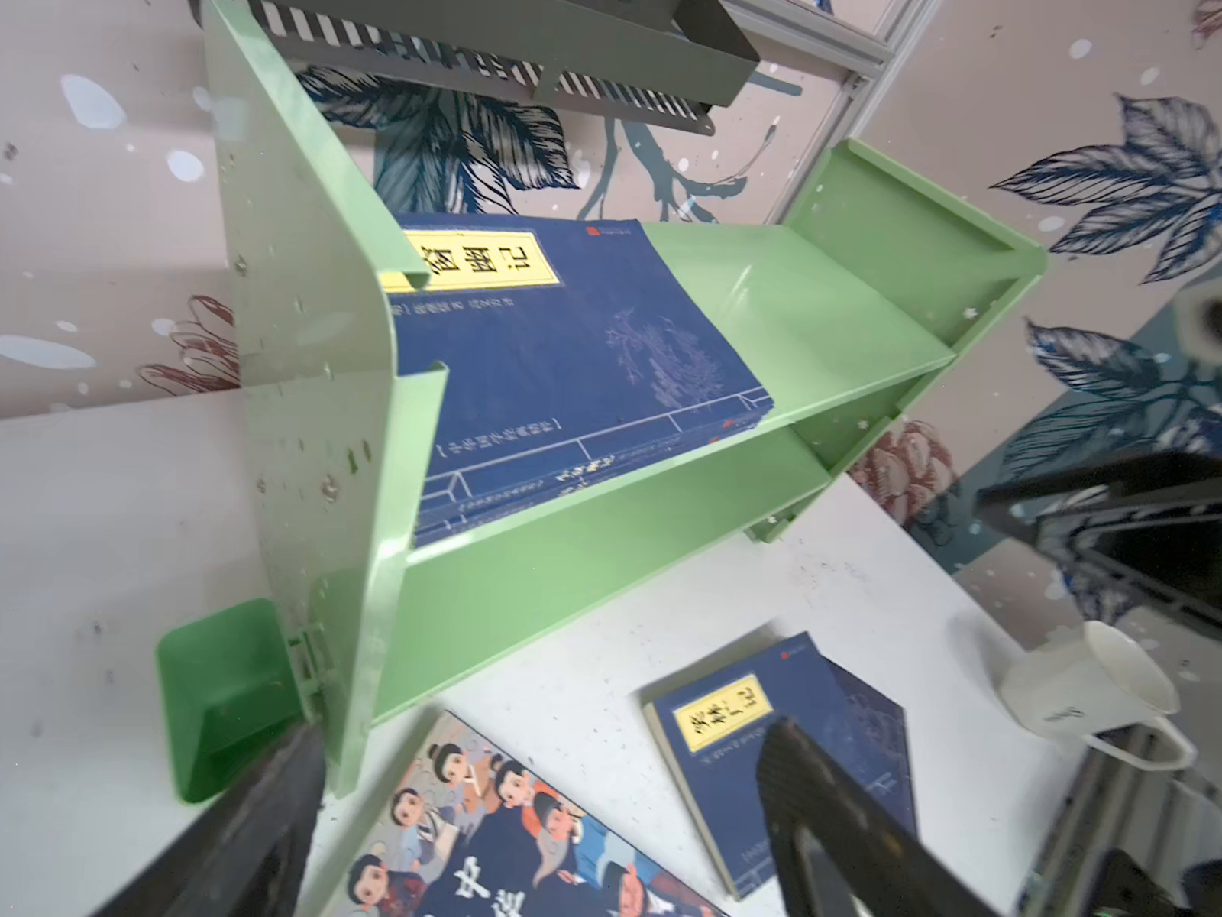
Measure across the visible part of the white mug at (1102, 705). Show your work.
Actual size ≈ 11.1 cm
Edges: (1089, 744), (1126, 636)
Size in pixels = √((1126 - 1089)² + (744 - 636)²) = 114 px
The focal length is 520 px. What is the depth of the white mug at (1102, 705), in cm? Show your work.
Depth = focal length × actual size / size in pixels = 520 × 11.1 / 114 = 50.6 cm
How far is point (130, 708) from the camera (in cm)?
34.1
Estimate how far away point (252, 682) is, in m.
0.35
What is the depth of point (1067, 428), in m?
0.61
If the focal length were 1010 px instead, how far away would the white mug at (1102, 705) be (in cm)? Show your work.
Depth = focal length × actual size / size in pixels = 1010 × 11.1 / 114 = 98.3 cm
